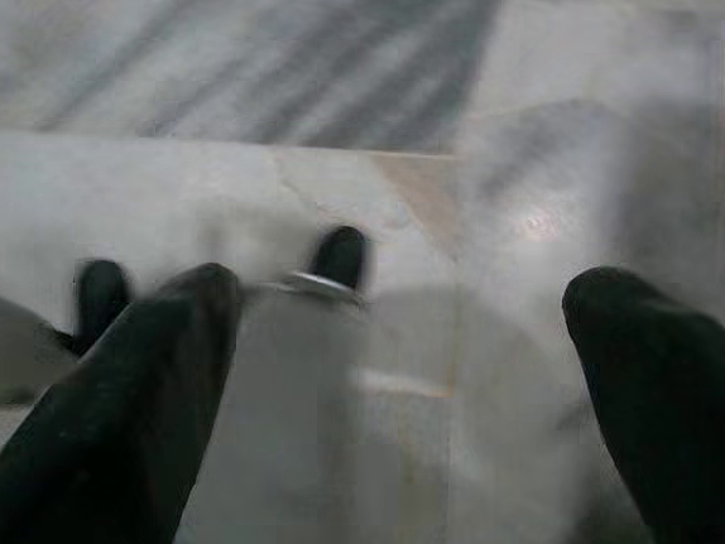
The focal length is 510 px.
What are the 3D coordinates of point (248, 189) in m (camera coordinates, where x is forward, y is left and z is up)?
(0.617, 0.139, 0.100)

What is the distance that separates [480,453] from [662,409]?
0.616 m

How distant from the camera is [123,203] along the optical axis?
2.034ft

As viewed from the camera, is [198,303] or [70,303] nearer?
[198,303]

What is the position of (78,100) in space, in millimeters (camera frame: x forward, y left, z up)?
(612, 346, 209)

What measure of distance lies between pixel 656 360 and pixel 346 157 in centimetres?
56.5

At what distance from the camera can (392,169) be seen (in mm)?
614

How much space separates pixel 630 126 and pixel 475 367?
0.351 m

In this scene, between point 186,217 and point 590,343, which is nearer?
point 590,343

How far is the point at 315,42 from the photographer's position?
60.3 centimetres

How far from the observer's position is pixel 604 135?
621 mm

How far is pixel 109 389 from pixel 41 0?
0.737 meters

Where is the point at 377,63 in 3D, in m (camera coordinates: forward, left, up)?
(0.605, -0.017, 0.249)

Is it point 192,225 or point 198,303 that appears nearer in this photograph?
point 198,303

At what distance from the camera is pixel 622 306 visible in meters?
0.083

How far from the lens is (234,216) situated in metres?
0.620

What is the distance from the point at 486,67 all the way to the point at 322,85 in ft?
0.651

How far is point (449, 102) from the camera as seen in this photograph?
0.610 m

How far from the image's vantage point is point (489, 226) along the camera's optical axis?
24.46 inches

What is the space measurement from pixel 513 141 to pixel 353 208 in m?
0.210

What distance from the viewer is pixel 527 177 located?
2.031 ft
